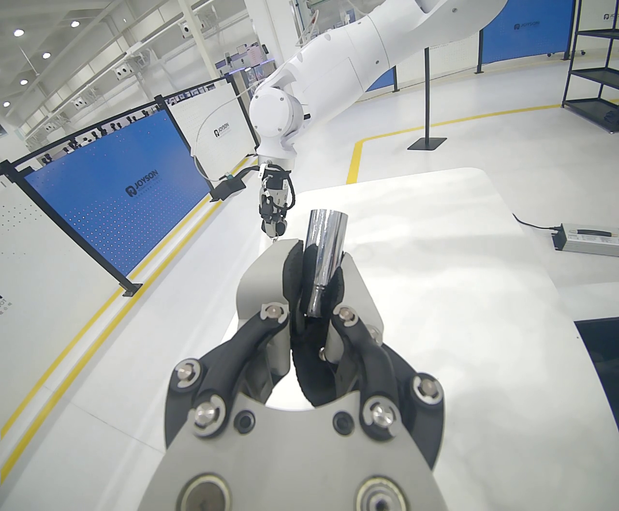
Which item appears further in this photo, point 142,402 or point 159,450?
point 142,402

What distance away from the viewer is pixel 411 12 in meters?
0.29

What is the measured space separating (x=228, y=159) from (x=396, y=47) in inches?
131.86

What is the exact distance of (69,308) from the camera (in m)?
1.69

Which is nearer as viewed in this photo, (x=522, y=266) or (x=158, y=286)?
(x=522, y=266)

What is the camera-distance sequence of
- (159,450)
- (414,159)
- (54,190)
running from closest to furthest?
(159,450)
(54,190)
(414,159)

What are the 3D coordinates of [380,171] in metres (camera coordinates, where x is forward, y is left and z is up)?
(2.158, -0.797, 0.830)

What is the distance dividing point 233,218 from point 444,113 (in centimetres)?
285.4

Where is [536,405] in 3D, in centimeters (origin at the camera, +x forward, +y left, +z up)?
(25.8, -29.9, -18.1)

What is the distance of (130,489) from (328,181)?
2501 millimetres

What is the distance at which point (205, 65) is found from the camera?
4.45 metres

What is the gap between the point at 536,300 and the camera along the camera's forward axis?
347mm

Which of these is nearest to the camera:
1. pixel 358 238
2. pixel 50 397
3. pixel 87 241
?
pixel 358 238

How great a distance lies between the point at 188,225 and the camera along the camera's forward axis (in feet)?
8.60

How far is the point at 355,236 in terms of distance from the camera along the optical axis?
0.60m

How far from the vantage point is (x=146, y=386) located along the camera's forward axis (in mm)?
1195

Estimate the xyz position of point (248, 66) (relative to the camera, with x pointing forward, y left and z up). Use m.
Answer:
(4.362, 0.938, 3.791)

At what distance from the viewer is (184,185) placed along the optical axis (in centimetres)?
252.5

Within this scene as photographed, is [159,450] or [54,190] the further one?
[54,190]

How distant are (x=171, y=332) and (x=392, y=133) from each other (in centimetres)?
308.1

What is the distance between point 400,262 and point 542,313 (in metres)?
0.24

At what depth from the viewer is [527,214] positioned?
1.27 m

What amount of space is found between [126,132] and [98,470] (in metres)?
2.37
